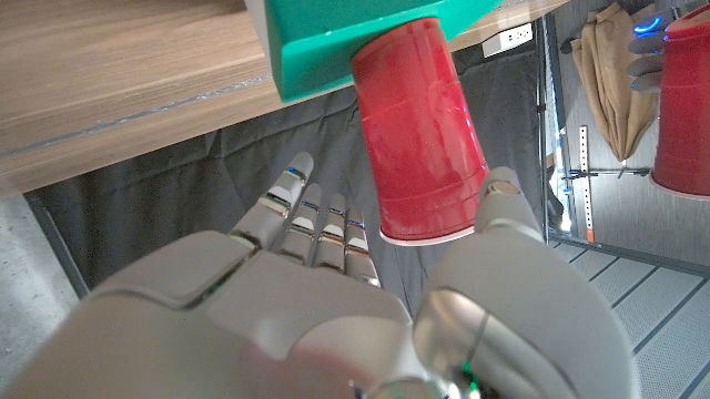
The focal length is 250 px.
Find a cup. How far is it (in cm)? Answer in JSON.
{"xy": [427, 132], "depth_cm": 15.3}
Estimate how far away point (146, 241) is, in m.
0.584
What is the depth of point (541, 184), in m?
1.094
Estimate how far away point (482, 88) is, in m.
0.891
